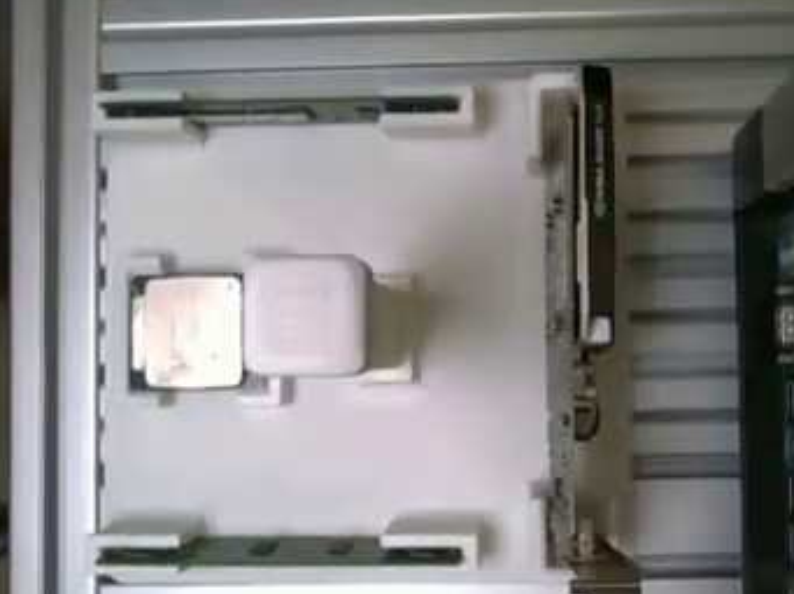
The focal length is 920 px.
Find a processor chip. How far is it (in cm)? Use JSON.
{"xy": [185, 315], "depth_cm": 34.9}
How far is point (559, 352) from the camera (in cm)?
31.1
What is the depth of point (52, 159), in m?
0.38
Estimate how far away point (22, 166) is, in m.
0.38
